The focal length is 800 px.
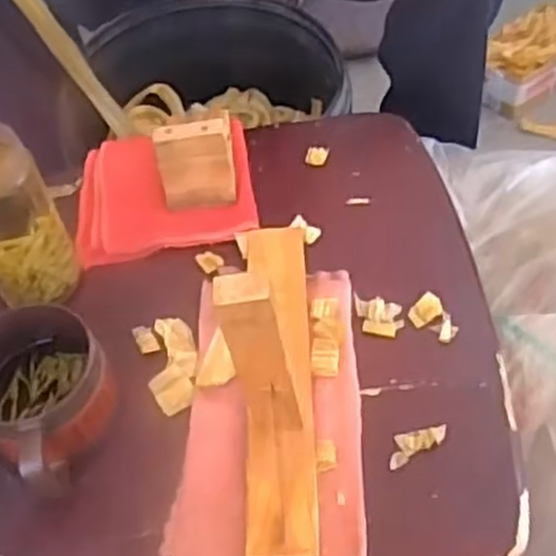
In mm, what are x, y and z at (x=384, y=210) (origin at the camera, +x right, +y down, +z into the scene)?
(90, -57, 681)

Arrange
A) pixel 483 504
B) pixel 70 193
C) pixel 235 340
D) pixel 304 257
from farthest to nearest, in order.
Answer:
1. pixel 70 193
2. pixel 304 257
3. pixel 483 504
4. pixel 235 340

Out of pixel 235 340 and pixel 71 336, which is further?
pixel 71 336

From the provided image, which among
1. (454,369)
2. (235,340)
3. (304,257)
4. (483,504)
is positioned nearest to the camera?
(235,340)

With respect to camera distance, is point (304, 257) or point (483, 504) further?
point (304, 257)

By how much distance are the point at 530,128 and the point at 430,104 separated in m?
0.40

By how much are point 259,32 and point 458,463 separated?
0.66 m

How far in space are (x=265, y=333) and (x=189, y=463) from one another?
0.15 m

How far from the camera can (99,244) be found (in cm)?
68.2

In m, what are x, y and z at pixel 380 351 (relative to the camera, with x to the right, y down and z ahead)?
(0.076, 0.055, 0.599)

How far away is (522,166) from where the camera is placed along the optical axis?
89.5 cm

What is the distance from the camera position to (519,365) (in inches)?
27.30

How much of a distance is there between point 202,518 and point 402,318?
211 millimetres

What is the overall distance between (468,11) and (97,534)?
72.1 centimetres

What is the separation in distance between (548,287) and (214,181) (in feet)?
1.06

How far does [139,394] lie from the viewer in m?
0.59

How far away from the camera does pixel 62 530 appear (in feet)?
1.77

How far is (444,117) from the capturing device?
1.02 metres

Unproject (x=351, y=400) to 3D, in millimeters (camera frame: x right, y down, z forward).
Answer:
(52, 86, 567)

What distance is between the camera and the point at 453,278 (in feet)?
2.07

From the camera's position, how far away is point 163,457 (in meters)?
0.56

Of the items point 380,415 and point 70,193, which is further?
point 70,193

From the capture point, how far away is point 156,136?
0.64 meters
